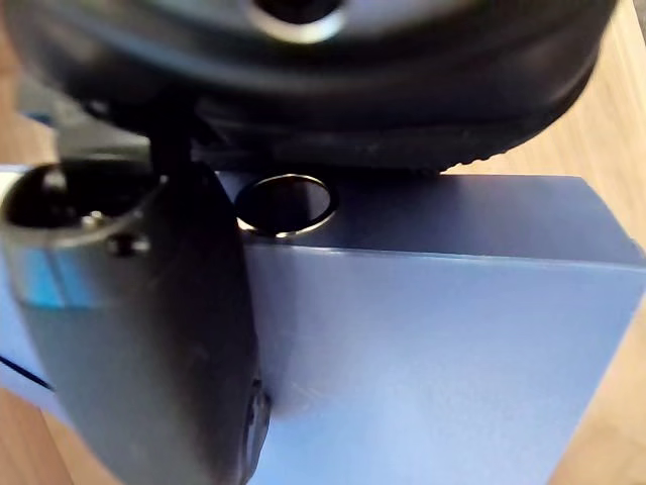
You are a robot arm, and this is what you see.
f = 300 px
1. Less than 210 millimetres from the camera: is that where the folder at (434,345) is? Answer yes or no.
Yes.
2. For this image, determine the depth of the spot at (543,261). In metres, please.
About 0.075 metres.
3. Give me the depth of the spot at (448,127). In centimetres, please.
About 6.1 centimetres.
